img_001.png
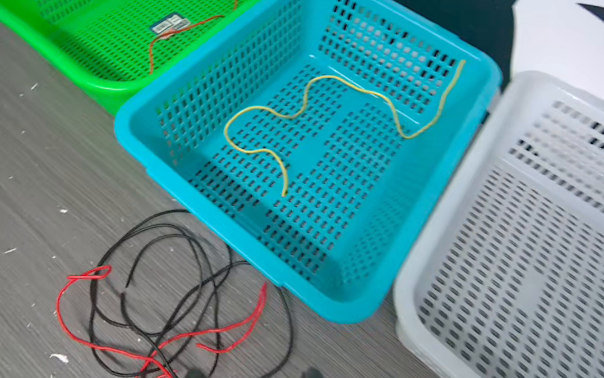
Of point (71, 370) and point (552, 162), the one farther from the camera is point (552, 162).
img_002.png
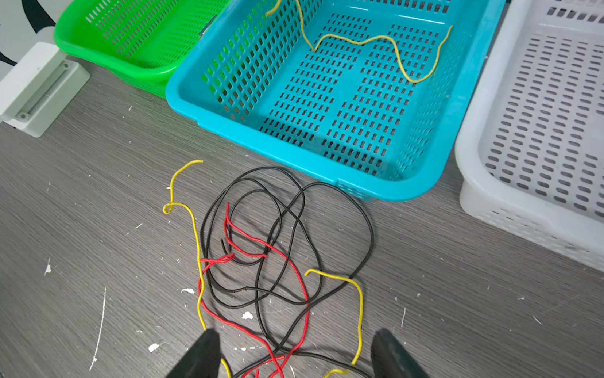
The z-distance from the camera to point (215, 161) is 13 in.
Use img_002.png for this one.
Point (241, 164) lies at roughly 13 in from the camera.
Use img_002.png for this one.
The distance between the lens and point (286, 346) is 9 in.
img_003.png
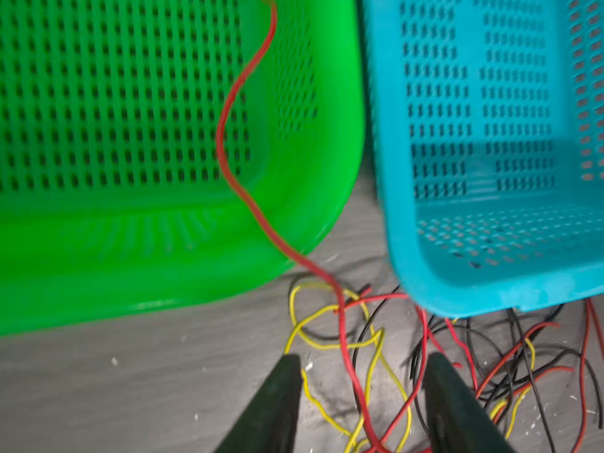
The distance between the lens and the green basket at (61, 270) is 4 in.
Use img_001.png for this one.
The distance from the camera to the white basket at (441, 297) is 16 in.
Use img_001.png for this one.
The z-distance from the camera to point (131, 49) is 19 in.
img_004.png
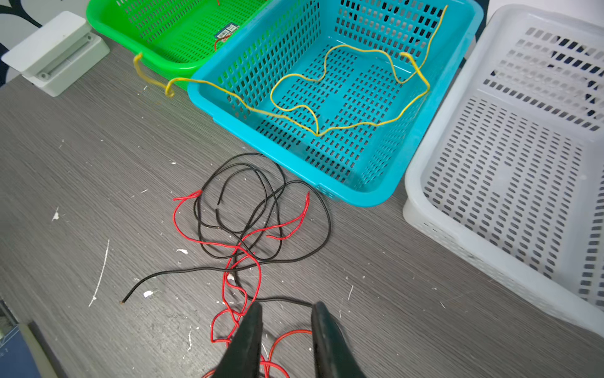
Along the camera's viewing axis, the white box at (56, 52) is 14 in out.
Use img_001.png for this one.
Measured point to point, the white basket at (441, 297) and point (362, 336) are 4 in apart.
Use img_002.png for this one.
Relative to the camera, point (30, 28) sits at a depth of 19 in.
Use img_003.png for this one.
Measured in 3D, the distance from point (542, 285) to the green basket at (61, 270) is 7 in.
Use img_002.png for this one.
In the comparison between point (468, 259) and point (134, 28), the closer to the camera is point (468, 259).
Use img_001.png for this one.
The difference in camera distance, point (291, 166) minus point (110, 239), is 3 in.
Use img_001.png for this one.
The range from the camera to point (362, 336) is 15 in.
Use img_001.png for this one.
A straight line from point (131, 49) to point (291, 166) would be 10 in long.
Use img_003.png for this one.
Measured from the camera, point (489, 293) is 5 in away.
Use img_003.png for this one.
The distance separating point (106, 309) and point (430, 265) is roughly 5 in.
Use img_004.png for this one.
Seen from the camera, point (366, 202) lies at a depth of 7 in.
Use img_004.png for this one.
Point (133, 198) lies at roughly 12 in from the camera.
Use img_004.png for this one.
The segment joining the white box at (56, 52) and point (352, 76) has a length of 20 in.
